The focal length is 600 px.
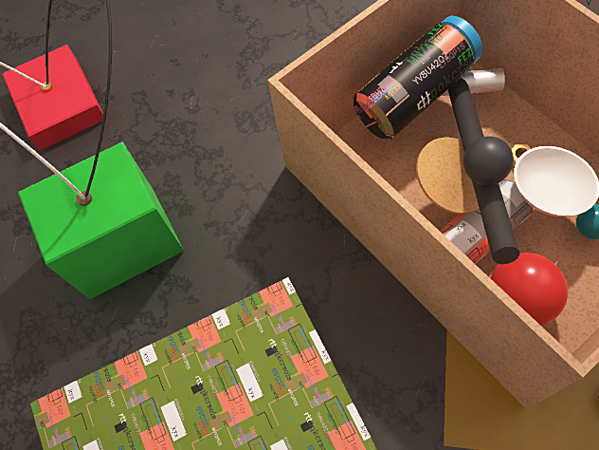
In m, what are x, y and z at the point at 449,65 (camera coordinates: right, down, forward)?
(0.169, -0.180, 0.679)

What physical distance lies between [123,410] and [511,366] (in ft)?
1.267

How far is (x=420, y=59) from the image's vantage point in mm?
675

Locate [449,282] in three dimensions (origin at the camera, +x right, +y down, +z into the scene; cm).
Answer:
(14.3, 5.5, 56.7)

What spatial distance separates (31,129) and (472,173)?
0.556 metres

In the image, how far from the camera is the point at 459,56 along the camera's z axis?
2.234 ft

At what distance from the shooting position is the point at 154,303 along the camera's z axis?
0.706 meters

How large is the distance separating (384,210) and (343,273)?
14.0 cm

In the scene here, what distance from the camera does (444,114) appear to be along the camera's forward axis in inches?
30.74

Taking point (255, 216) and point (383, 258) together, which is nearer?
point (383, 258)

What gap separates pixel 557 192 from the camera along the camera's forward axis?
0.666m

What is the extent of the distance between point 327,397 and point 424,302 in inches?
6.32

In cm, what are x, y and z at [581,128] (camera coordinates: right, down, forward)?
(34.3, -11.7, 72.8)

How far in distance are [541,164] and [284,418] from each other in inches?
15.67

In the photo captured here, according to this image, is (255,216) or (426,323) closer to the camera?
(426,323)

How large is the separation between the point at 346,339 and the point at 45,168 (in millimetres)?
456

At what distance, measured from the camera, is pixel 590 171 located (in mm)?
654

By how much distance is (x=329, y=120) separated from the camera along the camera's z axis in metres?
0.747

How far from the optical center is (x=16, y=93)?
2.663 feet

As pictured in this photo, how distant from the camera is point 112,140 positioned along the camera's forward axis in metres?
0.810
